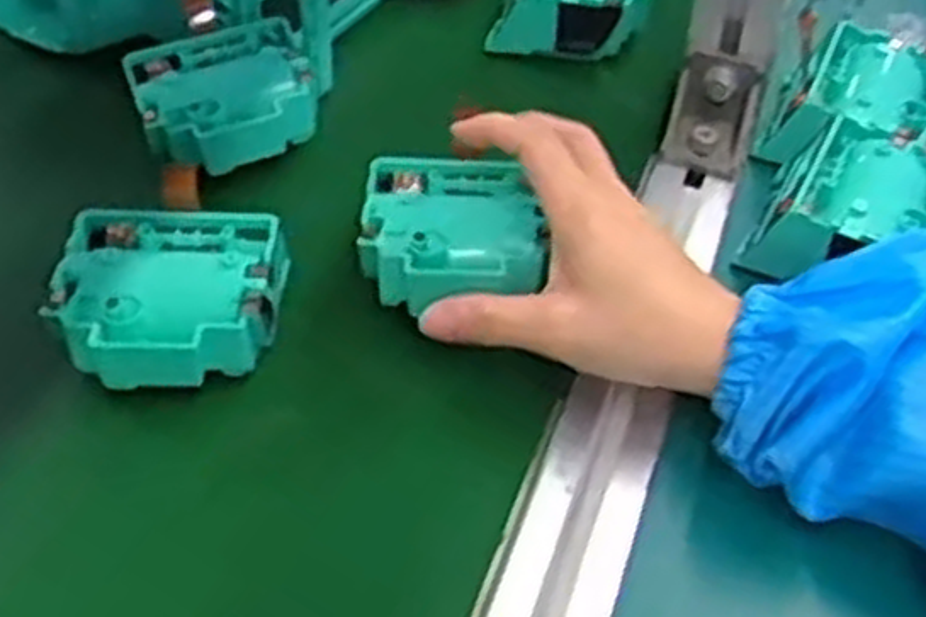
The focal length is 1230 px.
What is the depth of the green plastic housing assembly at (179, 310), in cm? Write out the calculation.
Edge pixels: (40, 307), (280, 305)
True size ≈ 8.7 cm
Apparent size = sqrt((280 - 40)^2 + (307 - 305)^2) = 240 px
Depth = focal length * true size / apparent size = 1230 * 8.7 / 240 = 44.6 cm
